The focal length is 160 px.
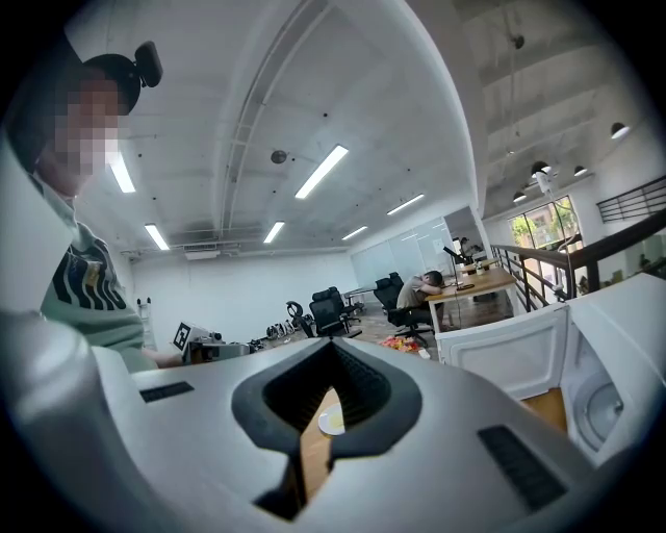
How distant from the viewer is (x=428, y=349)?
1.76 meters

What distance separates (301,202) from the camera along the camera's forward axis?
409.8cm

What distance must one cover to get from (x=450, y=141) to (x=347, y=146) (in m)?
2.50

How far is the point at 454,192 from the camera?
12.245 feet

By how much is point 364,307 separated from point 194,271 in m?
5.80

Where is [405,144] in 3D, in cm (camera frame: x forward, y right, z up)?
(273.4, 151.3, 254.6)

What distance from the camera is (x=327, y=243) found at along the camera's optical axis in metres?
6.03

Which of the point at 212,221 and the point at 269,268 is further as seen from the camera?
the point at 269,268

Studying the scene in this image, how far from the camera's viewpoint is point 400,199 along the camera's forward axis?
190.68 inches

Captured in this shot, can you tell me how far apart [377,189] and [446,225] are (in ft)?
7.81

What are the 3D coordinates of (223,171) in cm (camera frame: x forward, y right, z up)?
(198.3, -176.2, 145.7)

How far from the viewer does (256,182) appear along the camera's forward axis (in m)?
2.85

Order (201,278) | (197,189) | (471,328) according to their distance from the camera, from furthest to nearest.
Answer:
1. (201,278)
2. (197,189)
3. (471,328)

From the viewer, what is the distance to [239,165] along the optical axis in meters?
2.17

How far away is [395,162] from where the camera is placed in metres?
3.34

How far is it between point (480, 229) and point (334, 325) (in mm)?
4611

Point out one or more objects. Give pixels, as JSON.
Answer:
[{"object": "plate", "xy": [331, 421]}]

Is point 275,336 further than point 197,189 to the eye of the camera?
Yes
